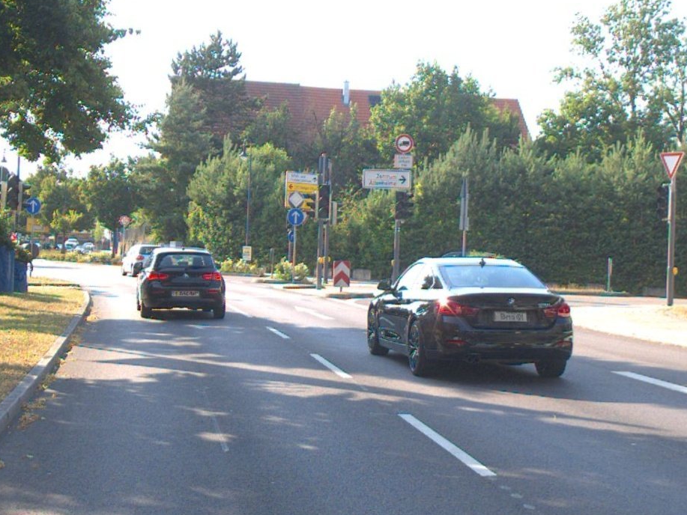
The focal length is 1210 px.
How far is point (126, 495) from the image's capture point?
24.4ft

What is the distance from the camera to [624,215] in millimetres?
55954

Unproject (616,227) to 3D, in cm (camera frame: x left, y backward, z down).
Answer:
(-1239, -5640, -128)

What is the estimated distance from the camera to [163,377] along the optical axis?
1404 centimetres

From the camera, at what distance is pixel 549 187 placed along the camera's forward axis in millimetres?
57596

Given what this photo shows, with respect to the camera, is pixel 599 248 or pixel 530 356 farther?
pixel 599 248

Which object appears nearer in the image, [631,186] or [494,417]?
[494,417]

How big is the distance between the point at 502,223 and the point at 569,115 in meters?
23.5

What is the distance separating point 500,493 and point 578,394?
5.63m

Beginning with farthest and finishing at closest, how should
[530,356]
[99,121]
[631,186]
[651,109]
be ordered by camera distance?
[651,109] > [631,186] > [99,121] > [530,356]

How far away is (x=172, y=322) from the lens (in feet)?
78.9

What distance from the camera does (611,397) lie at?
13043 millimetres

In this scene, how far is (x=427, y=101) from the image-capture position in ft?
259

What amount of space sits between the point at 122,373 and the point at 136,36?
183 inches

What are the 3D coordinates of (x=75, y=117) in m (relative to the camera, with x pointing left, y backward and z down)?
(6.02, -26.80, -3.00)

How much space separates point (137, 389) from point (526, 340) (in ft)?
14.1

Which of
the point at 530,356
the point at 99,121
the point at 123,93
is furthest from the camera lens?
the point at 123,93

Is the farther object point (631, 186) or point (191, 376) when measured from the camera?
point (631, 186)

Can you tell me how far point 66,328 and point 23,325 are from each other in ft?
3.86

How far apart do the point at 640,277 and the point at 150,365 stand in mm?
43539

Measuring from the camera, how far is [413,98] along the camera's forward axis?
258ft

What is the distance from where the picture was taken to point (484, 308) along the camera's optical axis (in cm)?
1369

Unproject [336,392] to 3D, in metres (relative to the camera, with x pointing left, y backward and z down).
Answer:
(0.08, -12.85, 1.36)
